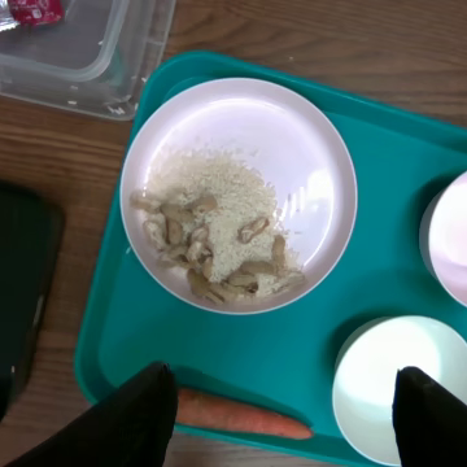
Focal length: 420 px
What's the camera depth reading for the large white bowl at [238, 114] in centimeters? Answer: 34.2
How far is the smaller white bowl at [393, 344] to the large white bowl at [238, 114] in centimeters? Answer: 23.2
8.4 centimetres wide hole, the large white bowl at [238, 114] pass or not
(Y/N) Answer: N
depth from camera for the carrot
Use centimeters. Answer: 33.2
